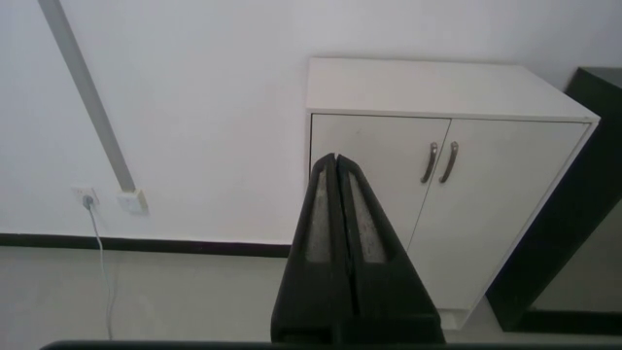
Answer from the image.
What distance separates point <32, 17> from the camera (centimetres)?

64.5 centimetres

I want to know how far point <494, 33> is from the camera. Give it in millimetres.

659 millimetres

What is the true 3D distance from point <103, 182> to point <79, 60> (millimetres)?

364 millimetres

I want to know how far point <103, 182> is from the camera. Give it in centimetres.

92.0 centimetres

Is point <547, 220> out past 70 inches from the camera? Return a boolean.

false

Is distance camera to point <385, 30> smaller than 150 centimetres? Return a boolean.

true

